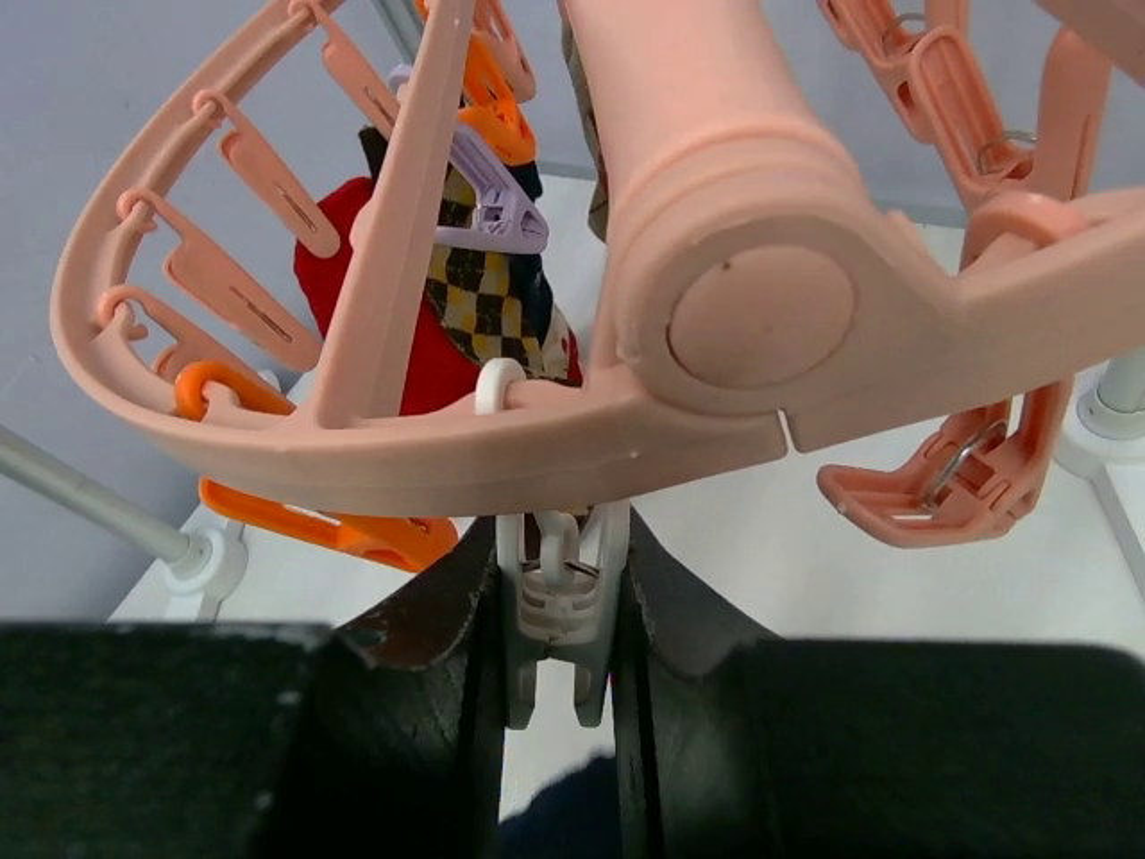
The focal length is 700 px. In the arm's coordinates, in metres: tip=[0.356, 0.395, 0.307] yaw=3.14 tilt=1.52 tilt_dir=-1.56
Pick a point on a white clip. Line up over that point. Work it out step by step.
White clip: pixel (569, 654)
Going straight down, the gripper lands at: (752, 771)
Offset right in the picture: about 0.008 m, after correcting for the viewing angle (in raw pixels, the point is left of the landing spot)
Offset up in the picture: about -0.038 m, after correcting for the viewing angle (in raw pixels, the point is above the landing spot)
Picture right, in the arm's axes = (cos(yaw), sin(yaw)) = (cos(3.14), sin(3.14)) = (-1.000, 0.002)
Picture up, in the arm's axes = (-sin(yaw), cos(yaw)) = (-0.002, -1.000)
Move = offset right * picture right + offset up * picture up = 0.008 * (-1.000, 0.002) + (-0.038) * (-0.002, -1.000) = (-0.008, 0.038) m
Goal = tip + move = (0.356, 0.395) + (-0.008, 0.038) = (0.348, 0.433) m
Distance to move = sqrt((-0.008)^2 + 0.038^2) = 0.039 m
Lined up before moving (within 0.02 m)? 0.039 >= 0.02, so no
